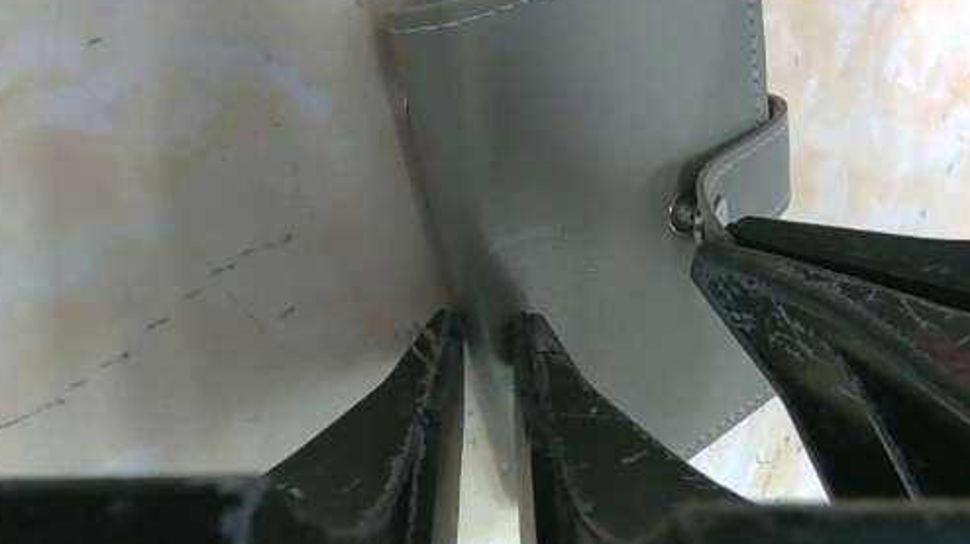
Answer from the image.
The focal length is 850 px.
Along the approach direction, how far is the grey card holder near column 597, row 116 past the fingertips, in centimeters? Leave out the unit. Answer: 2.8
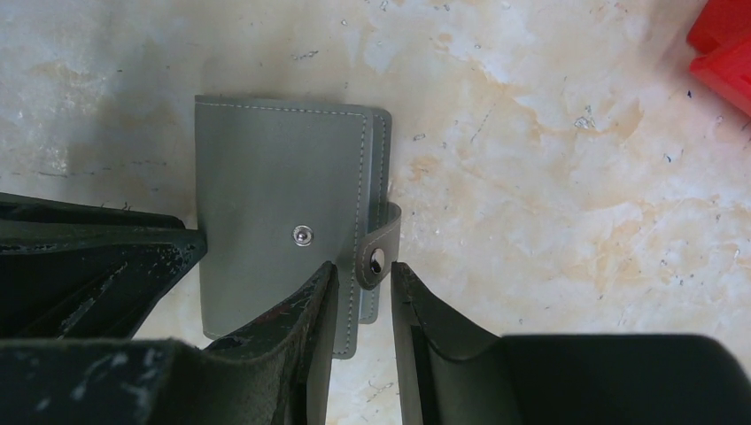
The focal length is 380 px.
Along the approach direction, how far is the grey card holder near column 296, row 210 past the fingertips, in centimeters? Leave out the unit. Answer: 1.9
